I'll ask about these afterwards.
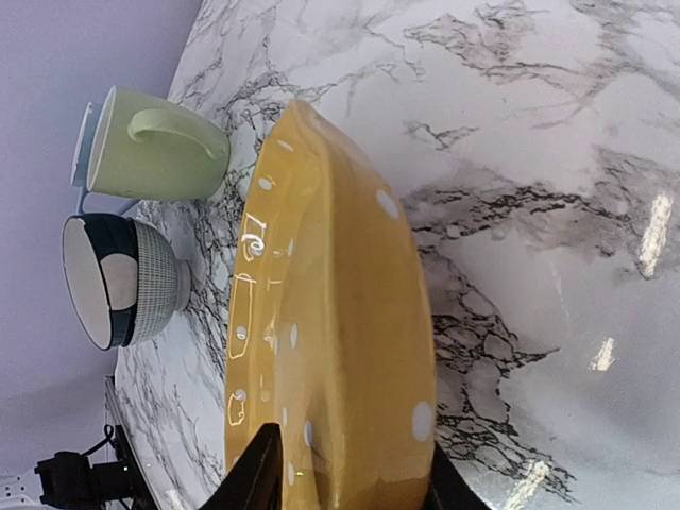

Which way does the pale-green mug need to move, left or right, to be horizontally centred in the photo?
Right
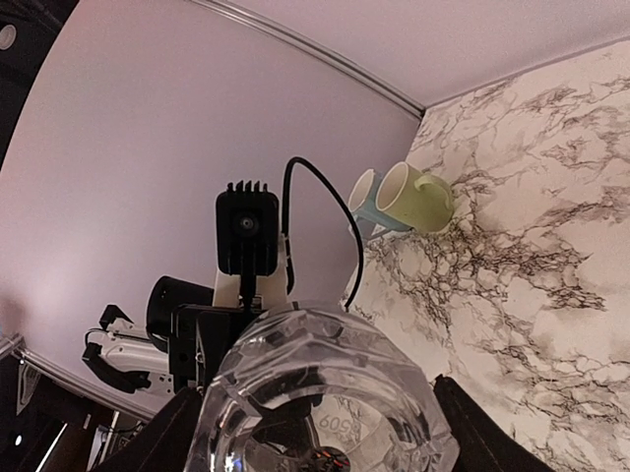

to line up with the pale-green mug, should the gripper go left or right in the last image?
Right
